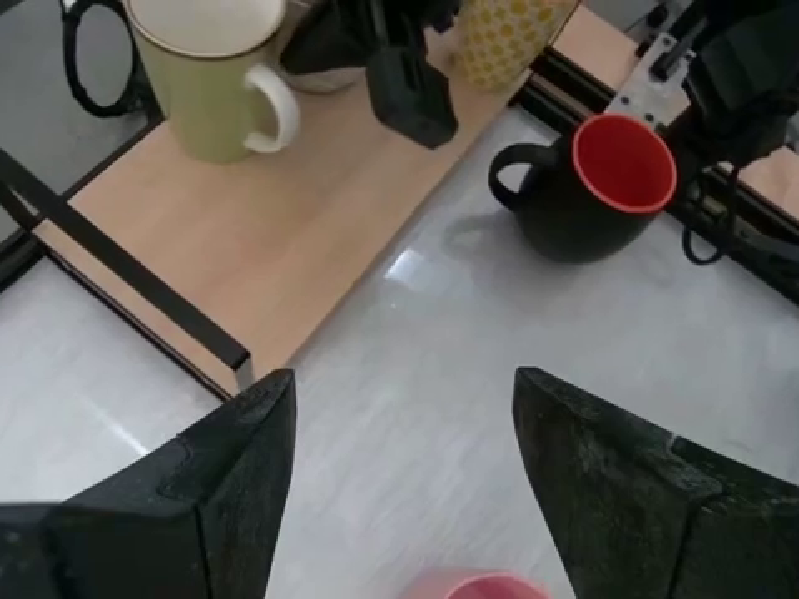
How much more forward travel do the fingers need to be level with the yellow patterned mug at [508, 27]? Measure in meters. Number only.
0.36
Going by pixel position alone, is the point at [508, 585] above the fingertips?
no
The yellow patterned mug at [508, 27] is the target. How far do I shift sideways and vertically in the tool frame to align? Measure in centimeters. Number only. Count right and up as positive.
(10, 12)
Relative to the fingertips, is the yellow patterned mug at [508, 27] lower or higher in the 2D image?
higher
